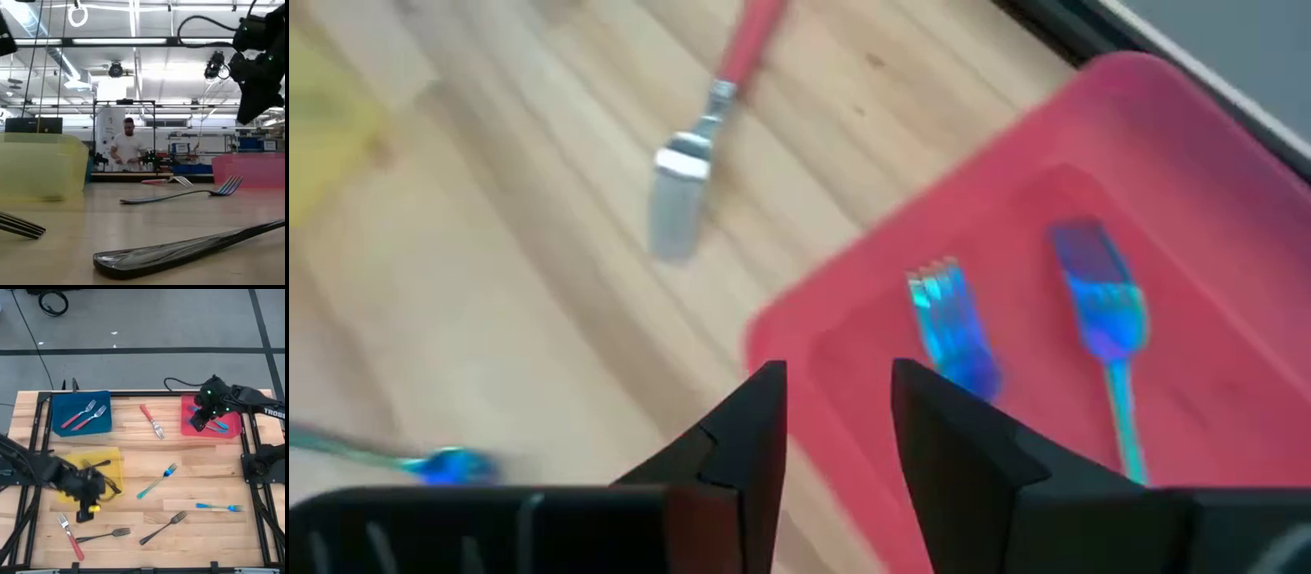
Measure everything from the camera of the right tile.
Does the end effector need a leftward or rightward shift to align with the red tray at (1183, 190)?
Right
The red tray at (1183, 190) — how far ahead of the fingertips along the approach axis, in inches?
Approx. 4.5 inches
